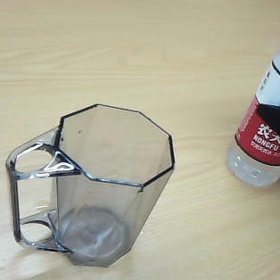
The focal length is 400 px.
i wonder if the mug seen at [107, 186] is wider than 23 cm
no
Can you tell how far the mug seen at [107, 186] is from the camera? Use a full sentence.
The z-distance from the camera to the mug seen at [107, 186] is 24.8 cm.
